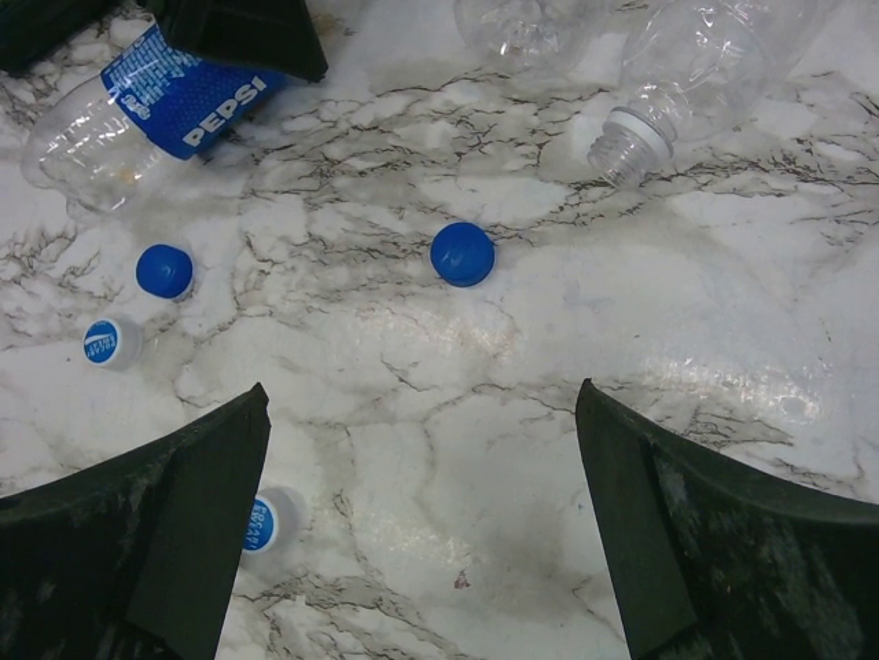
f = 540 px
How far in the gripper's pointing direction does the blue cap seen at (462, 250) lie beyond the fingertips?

about 114 millimeters

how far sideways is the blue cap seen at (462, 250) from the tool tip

right: 16 millimeters

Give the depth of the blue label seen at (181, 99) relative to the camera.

about 276 millimeters

